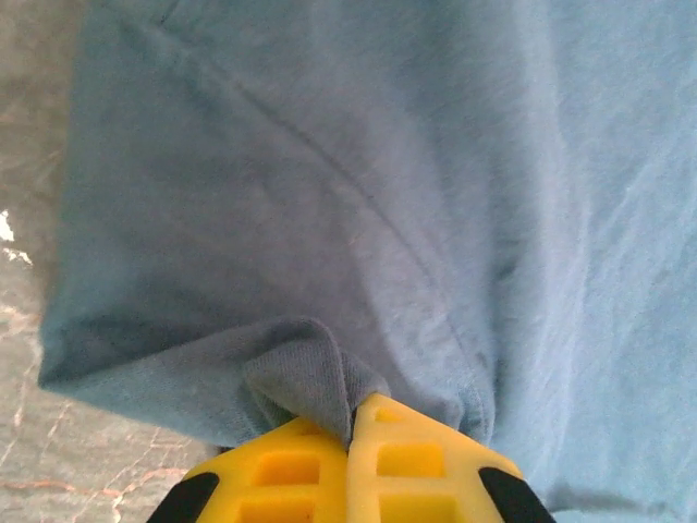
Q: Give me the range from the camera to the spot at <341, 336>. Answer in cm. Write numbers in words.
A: Fourteen centimetres.
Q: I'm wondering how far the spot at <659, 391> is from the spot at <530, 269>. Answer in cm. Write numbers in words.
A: Fourteen centimetres.
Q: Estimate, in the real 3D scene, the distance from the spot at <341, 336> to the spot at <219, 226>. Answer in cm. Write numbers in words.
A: Five centimetres.
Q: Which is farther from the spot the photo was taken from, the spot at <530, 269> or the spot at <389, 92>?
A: The spot at <530, 269>.
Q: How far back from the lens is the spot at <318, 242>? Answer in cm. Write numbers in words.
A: Twelve centimetres.
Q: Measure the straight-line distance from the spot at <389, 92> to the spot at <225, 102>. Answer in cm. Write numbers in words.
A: Four centimetres.
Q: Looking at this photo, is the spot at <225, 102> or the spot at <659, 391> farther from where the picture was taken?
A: The spot at <659, 391>.
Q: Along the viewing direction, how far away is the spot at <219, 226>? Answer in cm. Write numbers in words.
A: Eleven centimetres.
